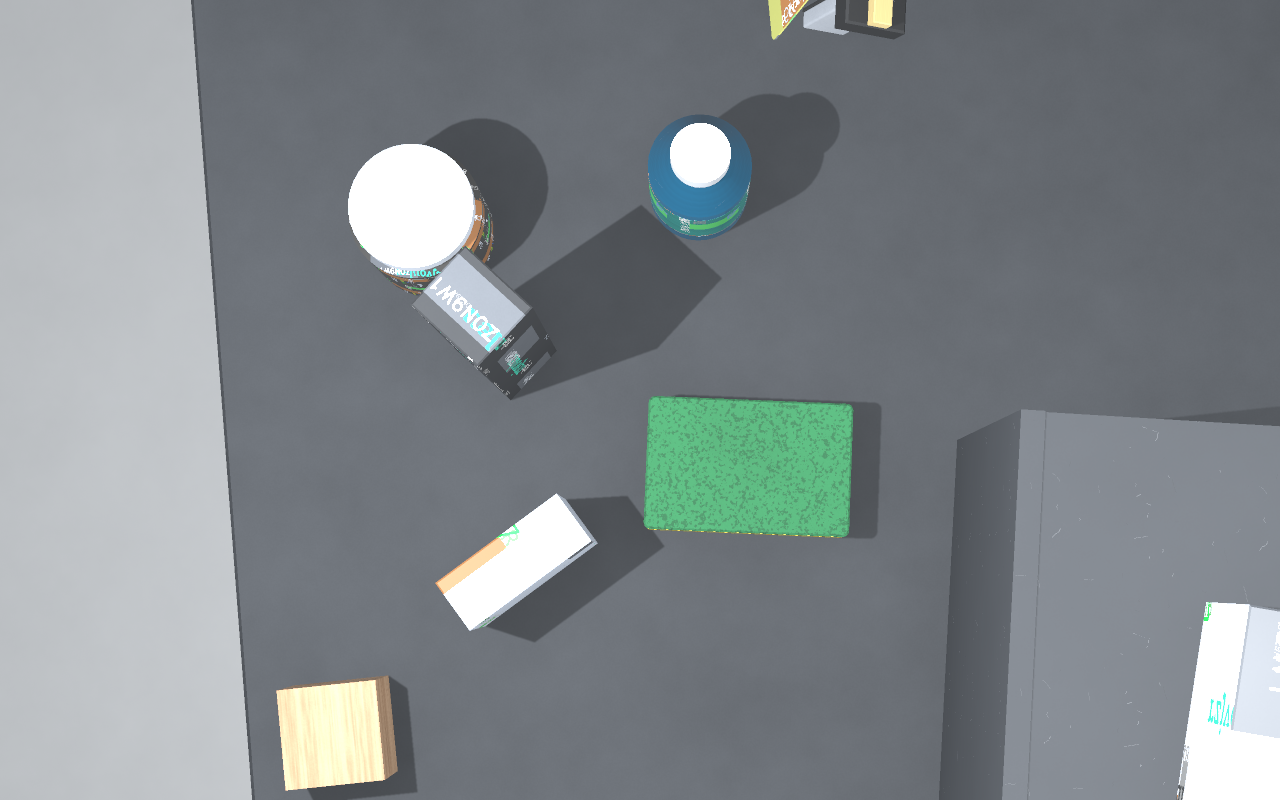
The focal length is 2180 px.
1. Work out how far the box seen at (486, 322) is from the camera's viewpoint. Report lengths in cm.
98.6
2. distance the cube seen at (337, 732) and the surface at (987, 303)
Report lengths in cm.
41.3
3. The bottle seen at (699, 176) — depth? Report lengths in cm.
107.5
4. Say the depth of the surface at (818, 482). Report lengths in cm.
114.2
